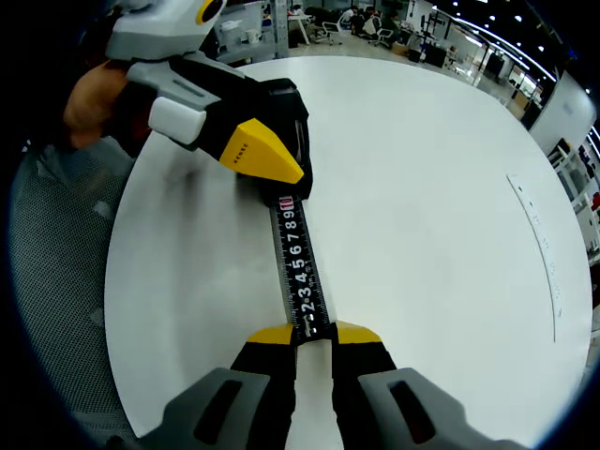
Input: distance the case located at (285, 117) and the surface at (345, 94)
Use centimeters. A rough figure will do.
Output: 21 cm.
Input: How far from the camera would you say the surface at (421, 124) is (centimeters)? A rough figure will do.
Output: 23 cm.
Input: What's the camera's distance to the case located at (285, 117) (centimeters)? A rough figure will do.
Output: 11 cm.
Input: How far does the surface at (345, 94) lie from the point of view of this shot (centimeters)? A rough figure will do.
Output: 25 cm.
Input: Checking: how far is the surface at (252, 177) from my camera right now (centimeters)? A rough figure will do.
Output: 18 cm.
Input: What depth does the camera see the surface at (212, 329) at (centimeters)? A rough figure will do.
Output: 12 cm.
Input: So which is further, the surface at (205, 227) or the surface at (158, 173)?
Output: The surface at (158, 173).
